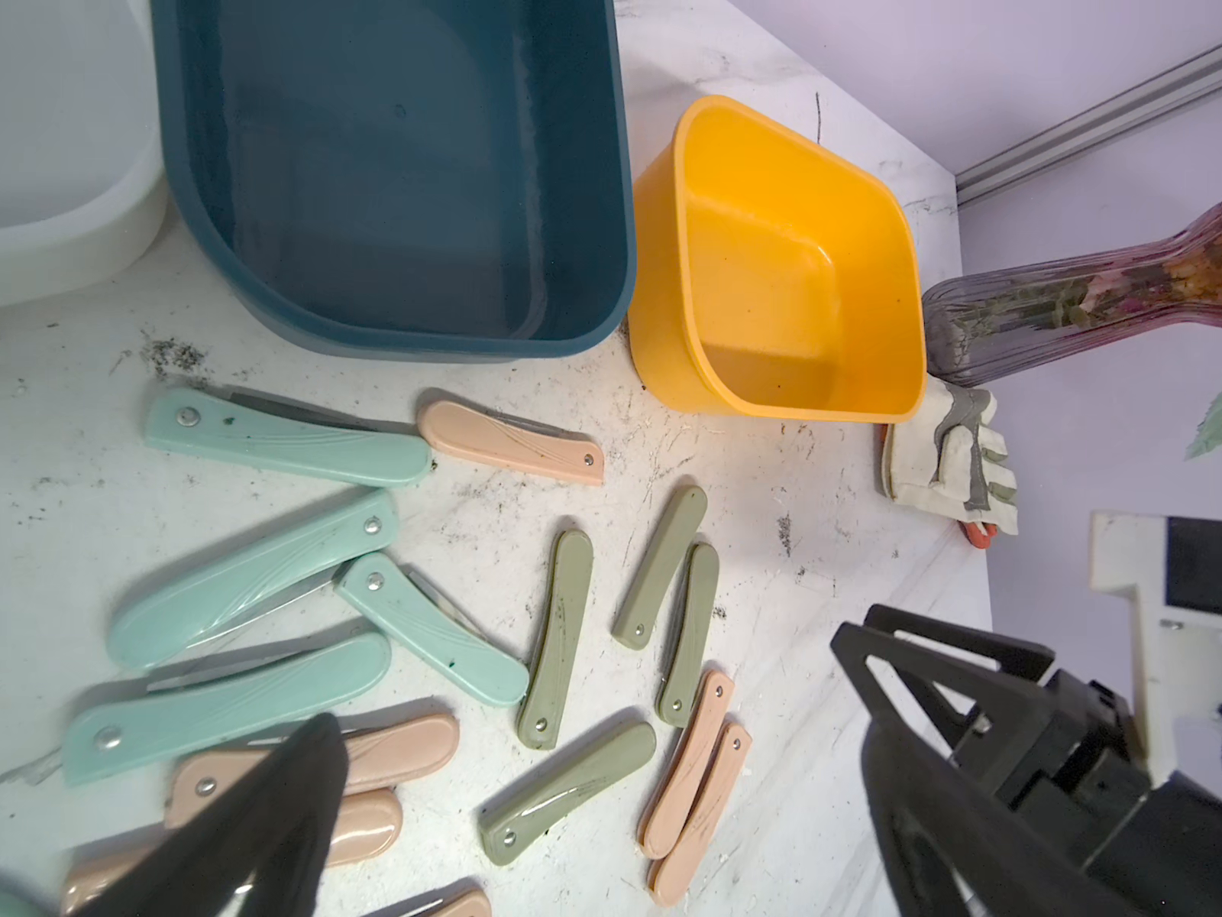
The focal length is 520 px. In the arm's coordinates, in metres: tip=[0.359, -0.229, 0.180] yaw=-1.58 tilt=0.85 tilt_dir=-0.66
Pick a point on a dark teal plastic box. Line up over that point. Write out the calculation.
Dark teal plastic box: pixel (396, 144)
Going straight down, the gripper lands at: (408, 636)
Gap right in the picture ≈ -0.019 m
Gap up in the picture ≈ 0.207 m
Picture right, in the arm's axes = (cos(yaw), sin(yaw)) = (cos(-1.58), sin(-1.58)) = (-0.009, -1.000)
Picture up, in the arm's axes = (-sin(yaw), cos(yaw)) = (1.000, -0.009)
Move = gap right × picture right + gap up × picture up = -0.019 × (-0.009, -1.000) + 0.207 × (1.000, -0.009) = (0.207, 0.017) m
New position = tip + move = (0.359, -0.229) + (0.207, 0.017) = (0.566, -0.212) m
Distance to move = √(0.207² + 0.017²) = 0.208 m
Lined up to begin with (within 0.02 m)? 0.208 ≥ 0.02, so no
